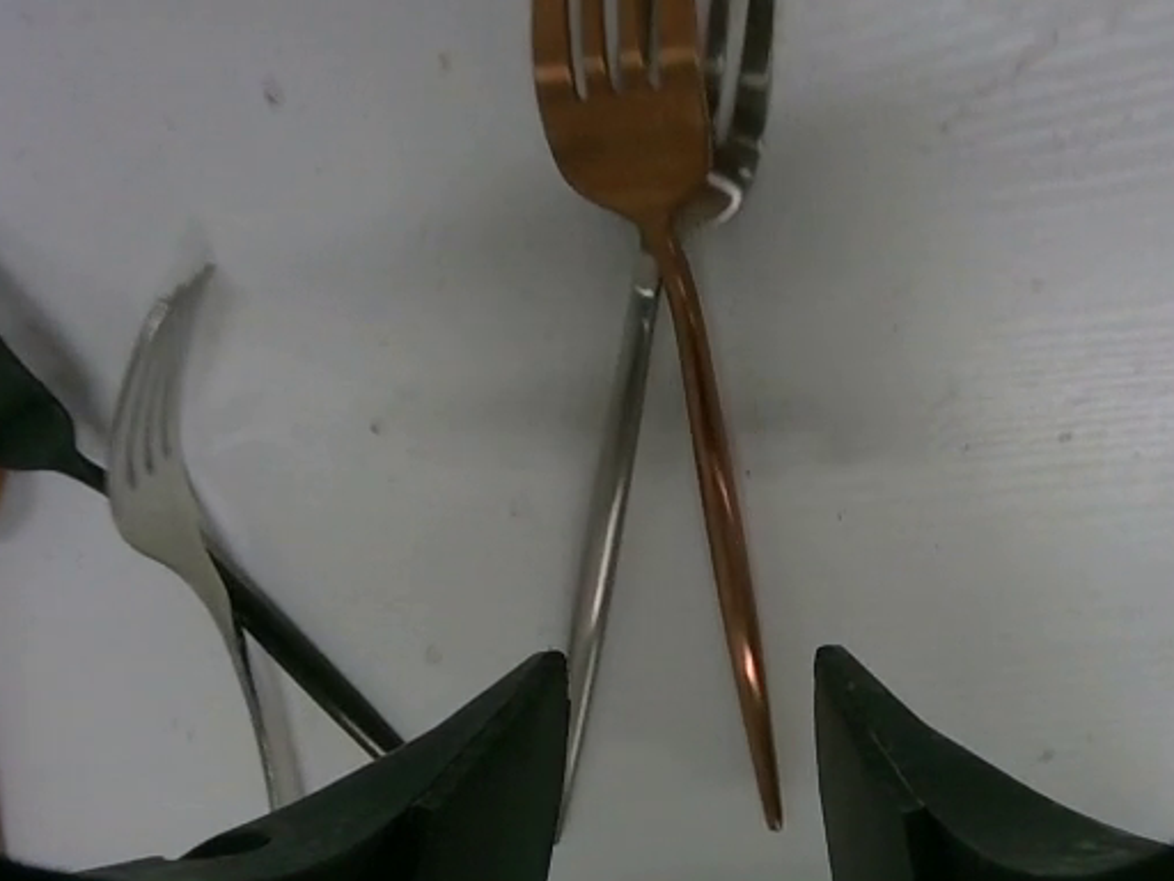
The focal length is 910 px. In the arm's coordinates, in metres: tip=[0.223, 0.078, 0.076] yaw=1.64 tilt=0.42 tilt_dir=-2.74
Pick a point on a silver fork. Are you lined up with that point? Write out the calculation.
Silver fork: at (150, 487)
Going straight down, the gripper lands at: (731, 533)
Error right in the image ≈ -0.135 m
Error up in the image ≈ 0.005 m
Image right, in the arm's axes = (cos(yaw), sin(yaw)) = (cos(1.64), sin(1.64)) = (-0.069, 0.998)
Image up, in the arm's axes = (-sin(yaw), cos(yaw)) = (-0.998, -0.069)
Move = error right × image right + error up × image up = -0.135 × (-0.069, 0.998) + 0.005 × (-0.998, -0.069) = (0.004, -0.135) m
Goal = tip + move = (0.223, 0.078) + (0.004, -0.135) = (0.227, -0.057) m
Length of the move = √(0.004² + (-0.135)²) = 0.135 m
Lined up (within 0.02 m)? 0.135 ≥ 0.02, so no
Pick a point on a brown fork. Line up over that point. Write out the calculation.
Brown fork: at (629, 136)
Going straight down, the gripper lands at: (731, 533)
Error right in the image ≈ -0.013 m
Error up in the image ≈ 0.079 m
Image right, in the arm's axes = (cos(yaw), sin(yaw)) = (cos(1.64), sin(1.64)) = (-0.069, 0.998)
Image up, in the arm's axes = (-sin(yaw), cos(yaw)) = (-0.998, -0.069)
Move = error right × image right + error up × image up = -0.013 × (-0.069, 0.998) + 0.079 × (-0.998, -0.069) = (-0.078, -0.018) m
Goal = tip + move = (0.223, 0.078) + (-0.078, -0.018) = (0.145, 0.060) m
Length of the move = √((-0.078)² + (-0.018)²) = 0.080 m
Lined up to begin with (within 0.02 m)? 0.080 ≥ 0.02, so no
